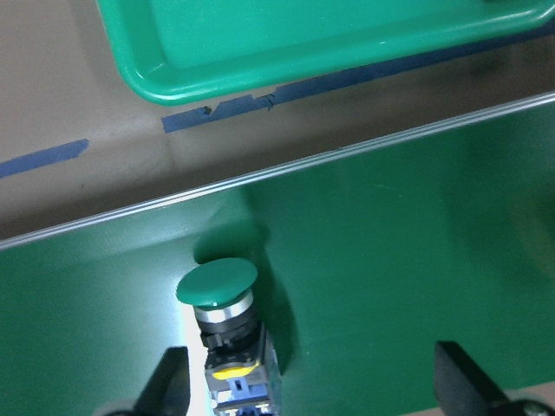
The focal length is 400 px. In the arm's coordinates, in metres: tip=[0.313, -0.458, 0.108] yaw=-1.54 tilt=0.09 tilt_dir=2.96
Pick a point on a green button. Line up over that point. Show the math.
Green button: at (217, 282)
Spot straight below the gripper: (304, 300)
Error right in the image ≈ -0.040 m
Error up in the image ≈ 0.020 m
Image right, in the arm's axes = (cos(yaw), sin(yaw)) = (cos(-1.54), sin(-1.54)) = (0.031, -1.000)
Image up, in the arm's axes = (-sin(yaw), cos(yaw)) = (1.000, 0.031)
Move = error right × image right + error up × image up = -0.040 × (0.031, -1.000) + 0.020 × (1.000, 0.031) = (0.019, 0.041) m
Goal = tip + move = (0.313, -0.458) + (0.019, 0.041) = (0.332, -0.417) m
Distance to move = √(0.019² + 0.041²) = 0.045 m
Lined up before the move (within 0.02 m)? 0.045 ≥ 0.02, so no
